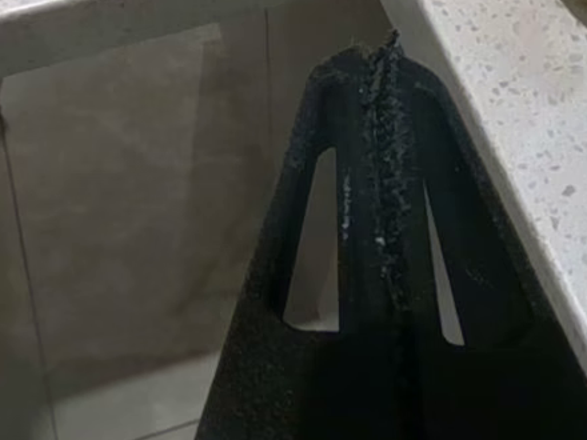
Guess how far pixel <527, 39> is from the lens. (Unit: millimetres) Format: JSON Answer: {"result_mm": 318}
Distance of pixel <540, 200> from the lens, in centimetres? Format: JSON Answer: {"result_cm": 29.1}
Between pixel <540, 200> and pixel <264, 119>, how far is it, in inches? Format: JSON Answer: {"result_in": 40.6}
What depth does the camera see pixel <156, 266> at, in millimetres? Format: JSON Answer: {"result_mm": 1196}
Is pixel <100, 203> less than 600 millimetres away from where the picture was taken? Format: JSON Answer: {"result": false}
